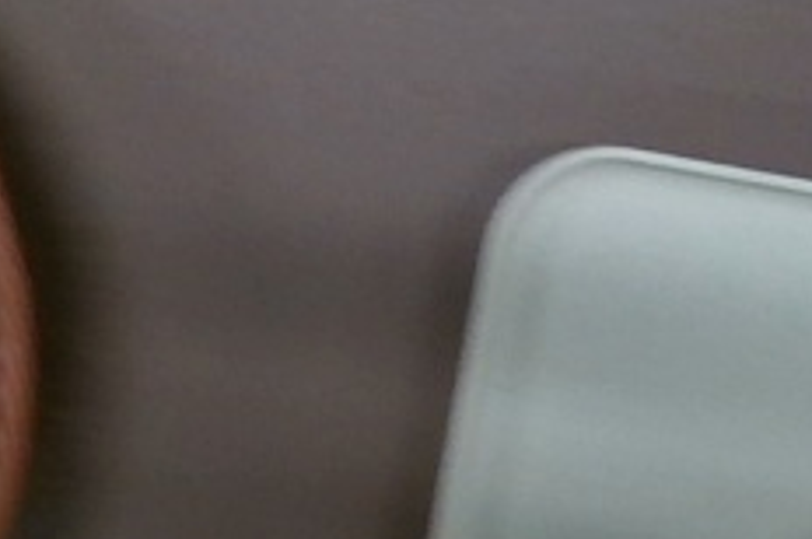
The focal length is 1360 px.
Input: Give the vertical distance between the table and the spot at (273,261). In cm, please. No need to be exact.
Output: Its height is 0 cm.
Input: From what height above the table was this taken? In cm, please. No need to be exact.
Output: It's 39 cm up.
